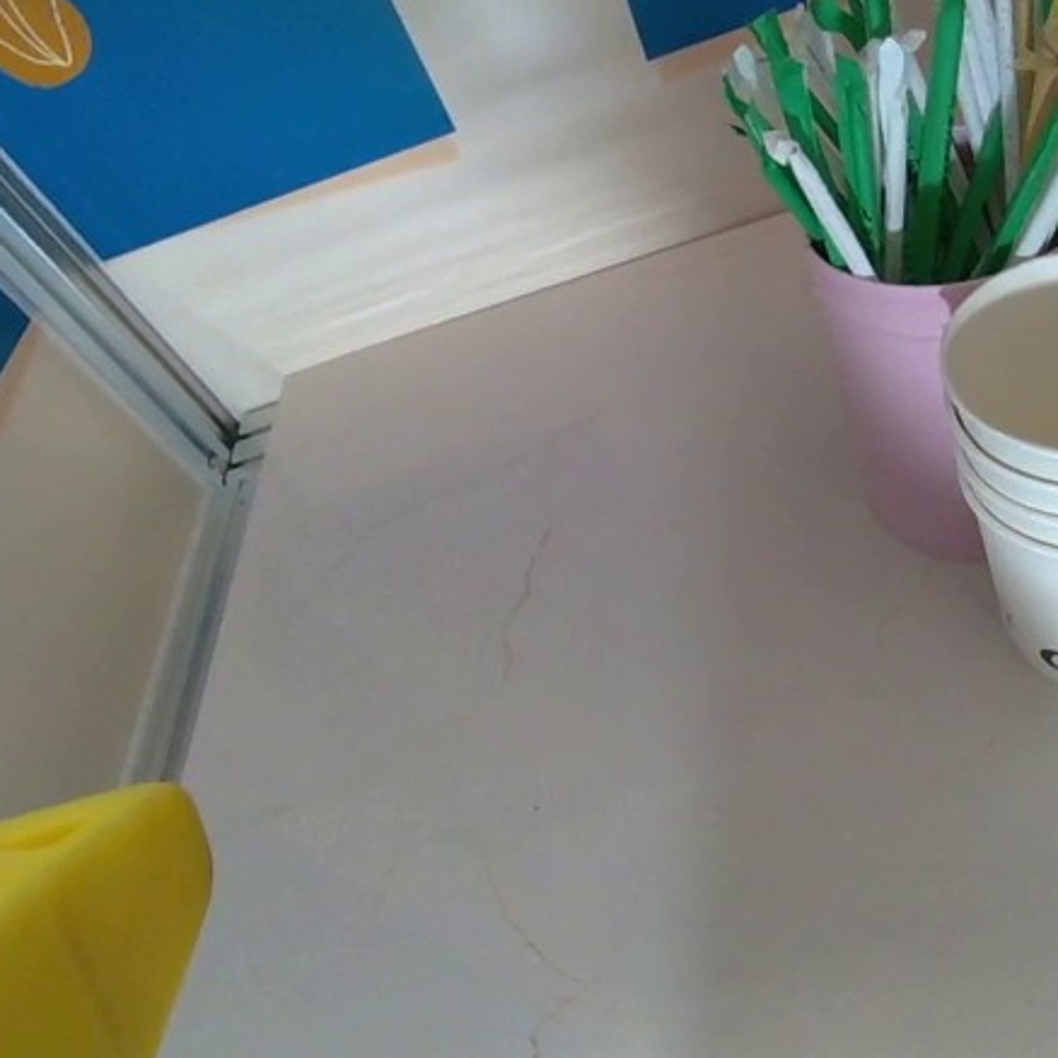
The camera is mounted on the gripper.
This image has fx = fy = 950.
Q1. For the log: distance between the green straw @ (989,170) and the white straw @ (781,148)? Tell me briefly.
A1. Just about 4.5 inches.

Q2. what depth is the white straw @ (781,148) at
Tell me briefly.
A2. About 11.7 inches.

